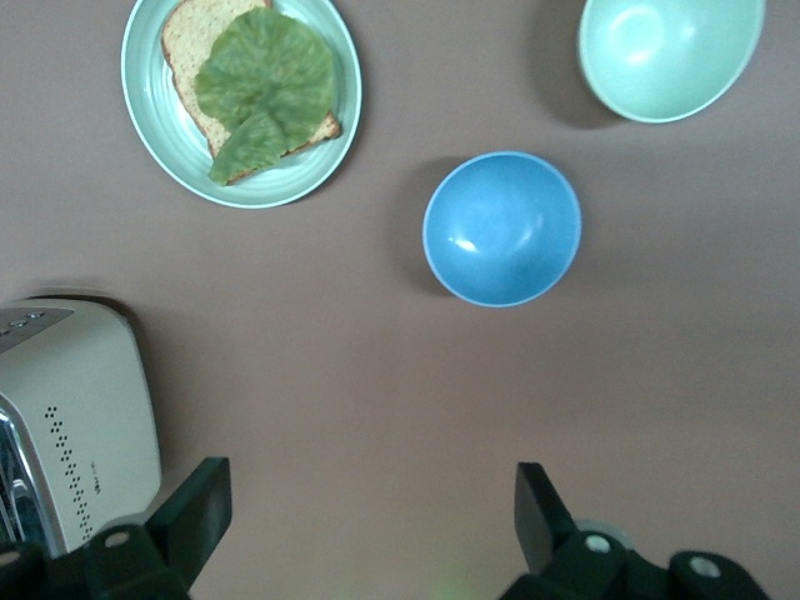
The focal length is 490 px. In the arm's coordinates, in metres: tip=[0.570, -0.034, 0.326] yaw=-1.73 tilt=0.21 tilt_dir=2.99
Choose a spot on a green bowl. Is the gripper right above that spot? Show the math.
Green bowl: pixel (659, 59)
Going straight down, the gripper lands at: (391, 268)
Gap right in the picture ≈ 0.234 m
Gap up in the picture ≈ 0.181 m
Picture right, in the arm's axes = (cos(yaw), sin(yaw)) = (cos(-1.73), sin(-1.73)) = (-0.159, -0.987)
Picture up, in the arm's axes = (-sin(yaw), cos(yaw)) = (0.987, -0.159)
Move = gap right × picture right + gap up × picture up = 0.234 × (-0.159, -0.987) + 0.181 × (0.987, -0.159) = (0.141, -0.260) m
New position = tip + move = (0.570, -0.034) + (0.141, -0.260) = (0.711, -0.294) m
Length of the move = √(0.141² + (-0.260)²) = 0.296 m
Lined up (within 0.02 m)? 0.296 ≥ 0.02, so no
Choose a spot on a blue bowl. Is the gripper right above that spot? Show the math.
Blue bowl: pixel (501, 228)
Going straight down, the gripper lands at: (391, 268)
Gap right in the picture ≈ 0.105 m
Gap up in the picture ≈ 0.039 m
Picture right, in the arm's axes = (cos(yaw), sin(yaw)) = (cos(-1.73), sin(-1.73)) = (-0.159, -0.987)
Picture up, in the arm's axes = (-sin(yaw), cos(yaw)) = (0.987, -0.159)
Move = gap right × picture right + gap up × picture up = 0.105 × (-0.159, -0.987) + 0.039 × (0.987, -0.159) = (0.022, -0.110) m
New position = tip + move = (0.570, -0.034) + (0.022, -0.110) = (0.592, -0.144) m
Length of the move = √(0.022² + (-0.110)²) = 0.112 m
Lined up (within 0.02 m)? 0.112 ≥ 0.02, so no
